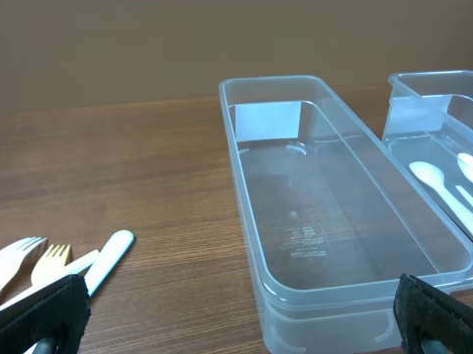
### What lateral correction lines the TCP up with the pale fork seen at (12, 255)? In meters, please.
0.210 m left

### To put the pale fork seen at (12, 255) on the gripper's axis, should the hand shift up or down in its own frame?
down

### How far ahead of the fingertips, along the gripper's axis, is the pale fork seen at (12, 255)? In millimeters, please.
about 158 mm

